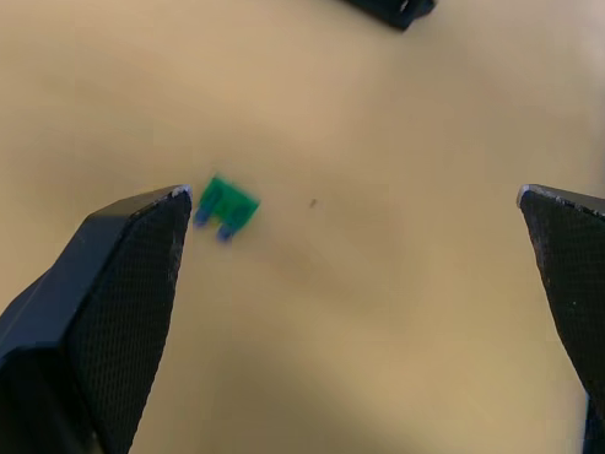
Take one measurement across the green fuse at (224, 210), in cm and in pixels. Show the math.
Physical span: about 1.7 cm
Edge pixels: (201, 196), (246, 223)
Span in pixels = sqrt((246 - 201)^2 + (223 - 196)^2) = 52 px
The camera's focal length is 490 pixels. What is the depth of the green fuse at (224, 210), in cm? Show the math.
Depth = focal length * physical span / span in pixels = 490 * 1.7 / 52 = 16.0 cm
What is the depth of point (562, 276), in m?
0.085
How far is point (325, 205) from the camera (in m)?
0.182
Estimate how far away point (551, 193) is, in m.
0.092
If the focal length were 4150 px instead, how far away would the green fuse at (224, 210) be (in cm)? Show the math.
Depth = focal length * physical span / span in pixels = 4150 * 1.7 / 52 = 135.7 cm
